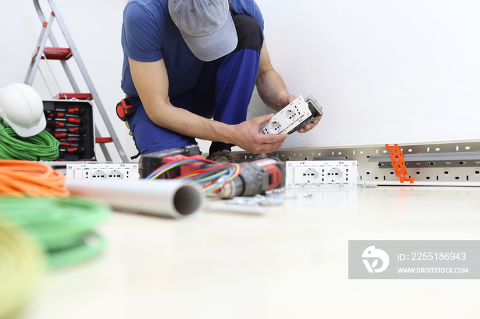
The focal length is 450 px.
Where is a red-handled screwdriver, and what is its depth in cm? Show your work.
Location: (72, 120)
Endpoints: (49, 118), (86, 121)
Size in pixels = √((86 - 49)² + (121 - 118)²) = 37 px
Real size ≈ 18.7 cm
Depth = focal length × real size / size in pixels = 450 × 18.7 / 37 = 227.4 cm
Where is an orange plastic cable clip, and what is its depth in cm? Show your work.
Location: (398, 163)
Endpoints: (387, 144), (411, 183)
Size in pixels = √((411 - 387)² + (183 - 144)²) = 46 px
Real size ≈ 13.9 cm
Depth = focal length × real size / size in pixels = 450 × 13.9 / 46 = 136.0 cm
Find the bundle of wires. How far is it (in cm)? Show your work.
Location: (202, 174)
Endpoints: (151, 172), (238, 175)
Size in pixels = √((238 - 151)² + (175 - 172)²) = 87 px
Real size ≈ 17.1 cm
Depth = focal length × real size / size in pixels = 450 × 17.1 / 87 = 88.4 cm
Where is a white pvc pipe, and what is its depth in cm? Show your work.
Location: (142, 195)
Endpoints: (64, 184), (203, 202)
Size in pixels = √((203 - 64)² + (202 - 184)²) = 140 px
Real size ≈ 23.5 cm
Depth = focal length × real size / size in pixels = 450 × 23.5 / 140 = 75.5 cm
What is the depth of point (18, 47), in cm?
262.6
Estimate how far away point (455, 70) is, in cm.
131.7
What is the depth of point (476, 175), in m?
1.297
